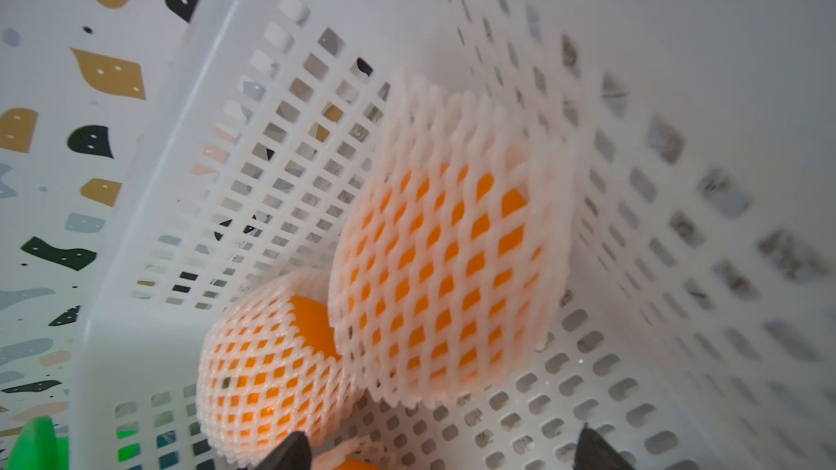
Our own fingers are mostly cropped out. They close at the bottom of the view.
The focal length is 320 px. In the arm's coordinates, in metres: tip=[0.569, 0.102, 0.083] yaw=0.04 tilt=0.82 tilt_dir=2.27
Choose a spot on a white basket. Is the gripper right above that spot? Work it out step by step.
White basket: at (722, 350)
Spot straight below the gripper: (512, 406)
Error right in the picture ≈ 0.068 m
Error up in the picture ≈ 0.029 m
Picture right, in the arm's axes = (cos(yaw), sin(yaw)) = (cos(0.04), sin(0.04)) = (0.999, 0.040)
Picture up, in the arm's axes = (-sin(yaw), cos(yaw)) = (-0.040, 0.999)
Move = error right * picture right + error up * picture up = 0.068 * (0.999, 0.040) + 0.029 * (-0.040, 0.999) = (0.067, 0.032) m
Target = tip + move = (0.569, 0.102) + (0.067, 0.032) = (0.636, 0.134) m
Length of the move = sqrt(0.067^2 + 0.032^2) = 0.074 m
Lined up (within 0.02 m)? 0.074 >= 0.02, so no
